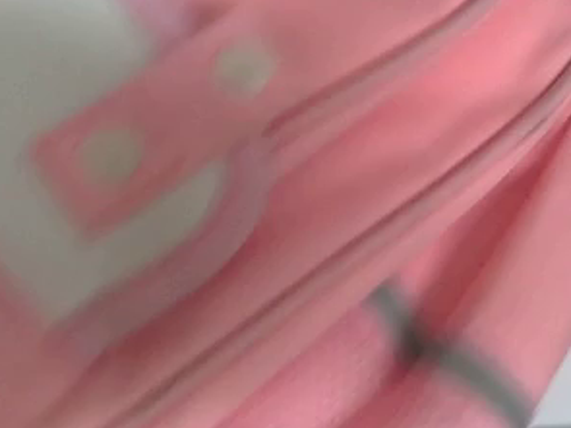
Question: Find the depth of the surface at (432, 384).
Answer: 17.7 cm

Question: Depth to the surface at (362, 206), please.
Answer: 18.0 cm

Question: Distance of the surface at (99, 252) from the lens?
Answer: 16.0 cm

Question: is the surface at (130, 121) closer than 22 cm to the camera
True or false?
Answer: True

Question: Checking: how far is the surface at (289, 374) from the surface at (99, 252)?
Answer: 5.4 cm

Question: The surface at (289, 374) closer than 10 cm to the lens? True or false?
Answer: False

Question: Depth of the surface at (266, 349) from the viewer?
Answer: 17.3 cm

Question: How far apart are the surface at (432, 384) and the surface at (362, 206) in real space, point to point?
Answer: 4.5 cm

